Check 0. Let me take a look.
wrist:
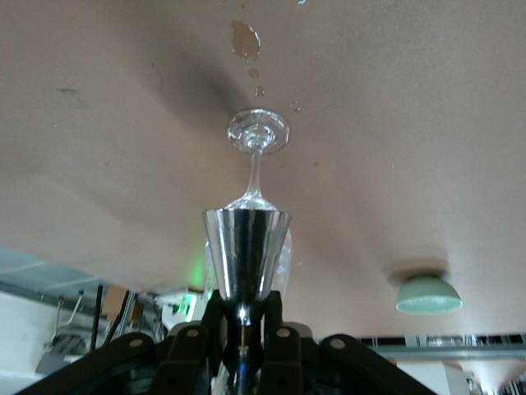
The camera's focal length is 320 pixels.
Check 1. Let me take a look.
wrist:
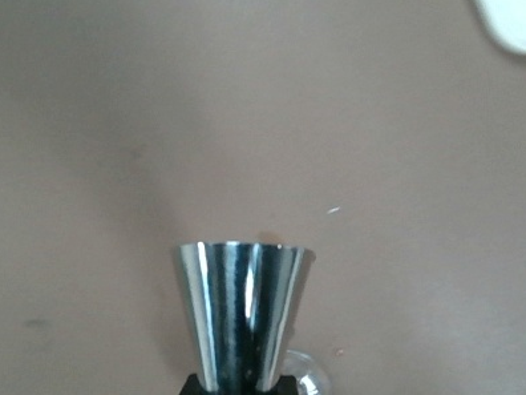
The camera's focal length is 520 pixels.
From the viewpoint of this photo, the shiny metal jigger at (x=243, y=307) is 0.135 m away.
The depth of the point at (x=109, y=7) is 0.385 m.
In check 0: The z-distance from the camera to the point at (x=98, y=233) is 0.600 m.
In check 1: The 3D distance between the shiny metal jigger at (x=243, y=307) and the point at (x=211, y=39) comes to 0.284 m.
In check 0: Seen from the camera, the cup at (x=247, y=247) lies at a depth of 0.135 m.
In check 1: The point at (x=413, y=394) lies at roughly 0.375 m from the camera.
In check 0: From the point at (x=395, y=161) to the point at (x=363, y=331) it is 1.069 m.
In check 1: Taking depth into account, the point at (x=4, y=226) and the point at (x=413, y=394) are 0.337 m apart.
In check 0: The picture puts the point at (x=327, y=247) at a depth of 0.607 m.
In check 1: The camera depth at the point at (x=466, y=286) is 0.369 m.
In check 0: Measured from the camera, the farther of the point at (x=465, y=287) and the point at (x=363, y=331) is the point at (x=363, y=331).
